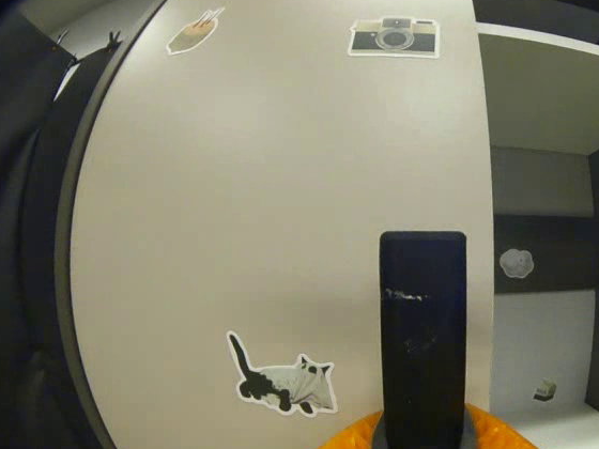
**Question:** Order the surface at 343,340 and the surface at 434,300 by distance to the camera: which is closest? Reply in plain English.
**Answer:** From the camera's viewpoint, the closer of the surface at 343,340 and the surface at 434,300 is the surface at 434,300.

**Question:** the depth at the surface at 373,20? Answer in centimetres. Reply in plain English.
**Answer:** Looking through the camera, the surface at 373,20 is about 17.0 cm away.

**Question:** Estimate how far from the lens the surface at 186,170 is. Answer in centimetres. Reply in plain English.
**Answer:** The surface at 186,170 sits 18.1 cm from the camera.

**Question:** Please verify whether the lens is less than 6.6 cm from the surface at 476,380. (yes/no)
**Answer:** No

**Question:** Any idea how far the surface at 186,170 is from the surface at 343,340? Answer in centimetres. Reply in plain English.
**Answer:** The Euclidean distance from the surface at 186,170 to the surface at 343,340 measures 12.8 cm.

**Question:** Estimate the camera's range to the surface at 287,376. Answer in centimetres. Reply in plain English.
**Answer:** In camera coordinates, the surface at 287,376 has a depth of 15.0 cm.

